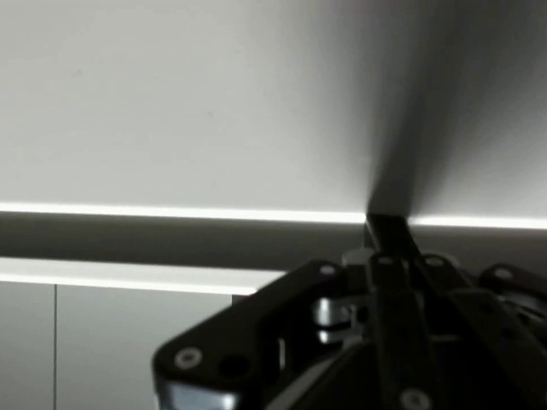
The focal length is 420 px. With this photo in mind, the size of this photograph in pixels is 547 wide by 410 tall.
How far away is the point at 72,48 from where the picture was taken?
0.194 metres

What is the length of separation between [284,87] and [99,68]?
0.084 metres

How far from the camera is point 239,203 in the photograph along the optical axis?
0.181 meters

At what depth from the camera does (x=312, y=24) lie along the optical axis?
6.74 inches

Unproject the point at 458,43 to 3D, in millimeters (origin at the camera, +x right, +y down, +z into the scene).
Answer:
(72, -63, 160)

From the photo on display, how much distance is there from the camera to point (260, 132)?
0.178 meters

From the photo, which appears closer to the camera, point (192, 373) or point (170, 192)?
point (192, 373)

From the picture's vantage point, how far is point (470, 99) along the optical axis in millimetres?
160

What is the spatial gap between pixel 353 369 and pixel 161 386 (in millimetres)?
38

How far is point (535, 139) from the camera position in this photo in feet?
0.512

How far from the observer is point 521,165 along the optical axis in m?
0.158

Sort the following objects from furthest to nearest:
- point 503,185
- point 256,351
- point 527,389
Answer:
point 503,185
point 256,351
point 527,389

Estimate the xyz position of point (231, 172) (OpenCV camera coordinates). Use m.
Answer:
(-0.018, -0.014, 0.181)

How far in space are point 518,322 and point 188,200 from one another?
0.136 metres

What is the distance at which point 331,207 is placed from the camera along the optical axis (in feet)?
0.569

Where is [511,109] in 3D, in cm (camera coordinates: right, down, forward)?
(9.3, -3.7, 15.7)

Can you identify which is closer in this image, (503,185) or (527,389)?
(527,389)

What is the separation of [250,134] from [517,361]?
13.2 cm

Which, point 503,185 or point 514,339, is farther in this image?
point 503,185

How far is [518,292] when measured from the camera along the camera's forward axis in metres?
0.108

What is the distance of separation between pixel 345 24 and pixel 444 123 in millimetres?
57

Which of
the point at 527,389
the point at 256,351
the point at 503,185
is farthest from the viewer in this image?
the point at 503,185

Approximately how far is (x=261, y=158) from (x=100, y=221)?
3.15 inches
